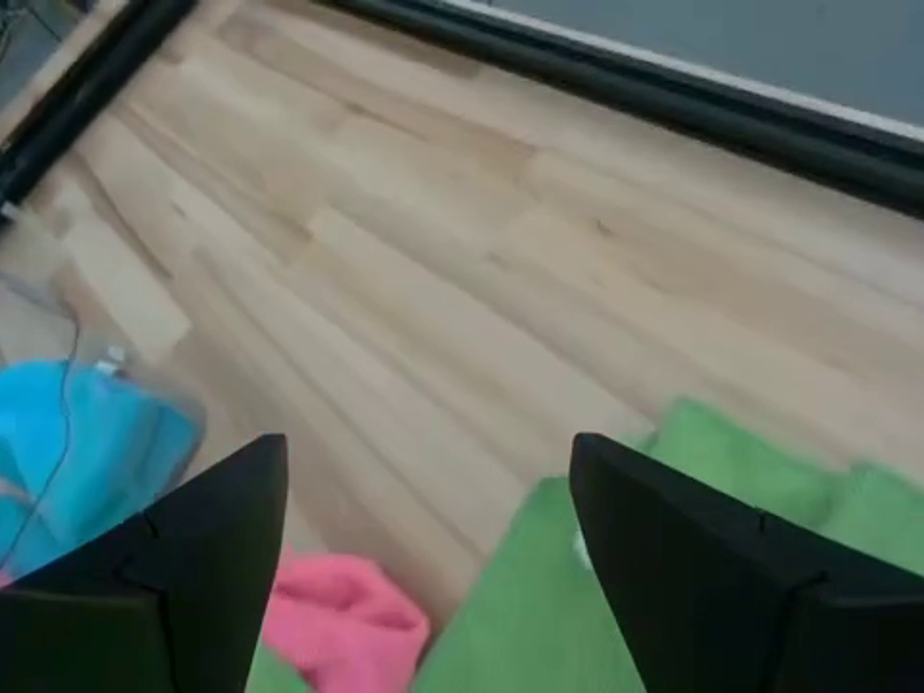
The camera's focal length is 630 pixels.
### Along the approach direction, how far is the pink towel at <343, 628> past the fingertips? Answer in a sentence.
The pink towel at <343, 628> lies ahead of the gripper tips, along the gripper axis, by 0.104 m.

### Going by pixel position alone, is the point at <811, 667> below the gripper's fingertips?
Yes.

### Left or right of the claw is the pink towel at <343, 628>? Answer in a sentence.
The lateral correction needed for the pink towel at <343, 628> is to the left.

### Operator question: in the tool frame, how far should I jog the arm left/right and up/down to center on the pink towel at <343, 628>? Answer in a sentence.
The sideways and vertical offset from the gripper's axis to the pink towel at <343, 628> is 0.025 m to the left and 0.142 m down.

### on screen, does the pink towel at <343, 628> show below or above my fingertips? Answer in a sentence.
In the image, the pink towel at <343, 628> is below the fingertips.

